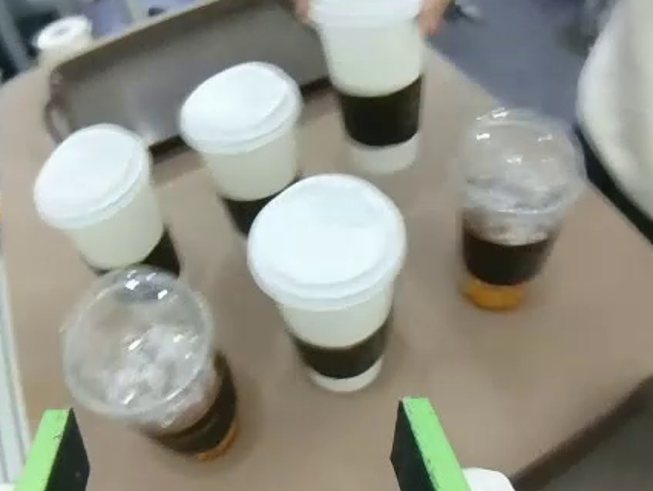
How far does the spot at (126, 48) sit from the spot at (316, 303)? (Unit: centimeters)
63.7 cm
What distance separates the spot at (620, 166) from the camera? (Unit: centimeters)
55.0 cm
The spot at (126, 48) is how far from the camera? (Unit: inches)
29.8 in
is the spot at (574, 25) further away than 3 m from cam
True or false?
False
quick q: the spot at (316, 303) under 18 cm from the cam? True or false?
False
